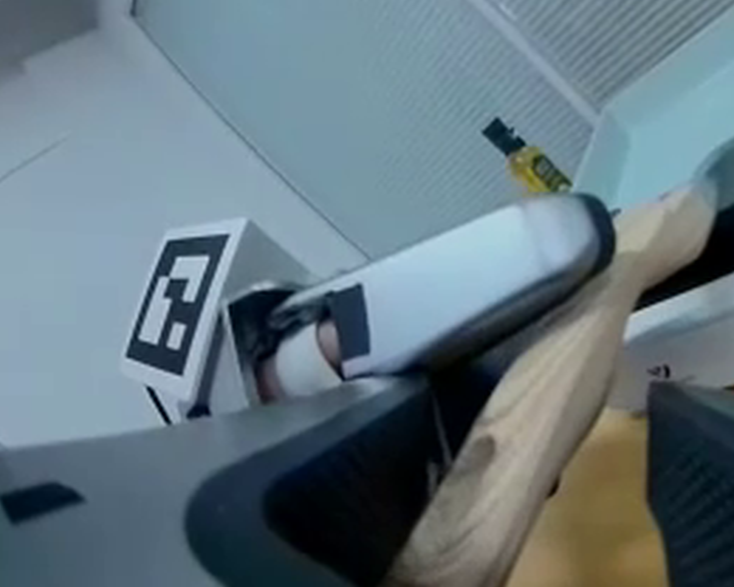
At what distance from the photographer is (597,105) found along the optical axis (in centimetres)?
81.1

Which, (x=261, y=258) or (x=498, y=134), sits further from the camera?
(x=498, y=134)

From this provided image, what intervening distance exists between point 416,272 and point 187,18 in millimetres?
1731

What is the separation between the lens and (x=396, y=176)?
1.32m

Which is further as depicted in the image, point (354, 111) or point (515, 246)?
point (354, 111)

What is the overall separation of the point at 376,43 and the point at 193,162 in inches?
36.06

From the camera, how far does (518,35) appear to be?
2.607 ft

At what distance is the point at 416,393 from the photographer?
115mm

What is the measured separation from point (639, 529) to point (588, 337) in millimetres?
190

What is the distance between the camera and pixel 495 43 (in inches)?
33.21

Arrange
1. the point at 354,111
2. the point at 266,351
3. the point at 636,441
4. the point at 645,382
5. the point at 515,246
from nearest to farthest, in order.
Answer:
the point at 515,246 → the point at 266,351 → the point at 645,382 → the point at 636,441 → the point at 354,111

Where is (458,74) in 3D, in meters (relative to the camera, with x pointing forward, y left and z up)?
(0.957, -0.204, 0.540)

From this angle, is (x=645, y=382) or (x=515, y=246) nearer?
(x=515, y=246)

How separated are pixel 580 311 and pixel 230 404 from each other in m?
0.11

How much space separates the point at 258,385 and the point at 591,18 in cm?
93.3

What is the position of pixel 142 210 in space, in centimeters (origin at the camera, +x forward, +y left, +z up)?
(156.4, 81.5, 25.6)

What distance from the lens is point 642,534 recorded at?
20.5cm

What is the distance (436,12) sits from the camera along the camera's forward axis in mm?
874

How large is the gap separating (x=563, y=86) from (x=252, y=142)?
3.962 ft

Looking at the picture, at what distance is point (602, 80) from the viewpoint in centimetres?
76.0

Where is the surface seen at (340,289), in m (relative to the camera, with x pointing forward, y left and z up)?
(0.138, 0.008, 0.001)

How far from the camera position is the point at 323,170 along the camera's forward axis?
1.50 m

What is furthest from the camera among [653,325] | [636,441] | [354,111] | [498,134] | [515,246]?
[354,111]
